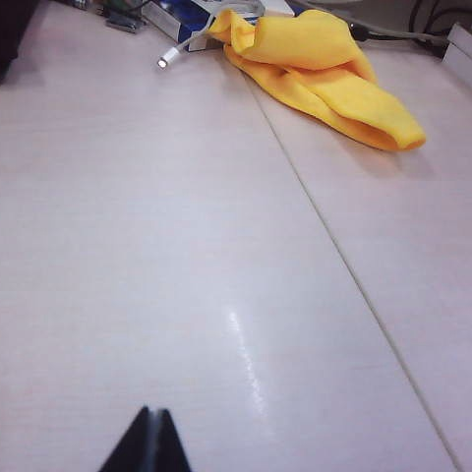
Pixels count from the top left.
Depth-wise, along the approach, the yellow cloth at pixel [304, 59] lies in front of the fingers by 16 inches.
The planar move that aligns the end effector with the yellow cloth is 4 inches to the right and 1 inch up.
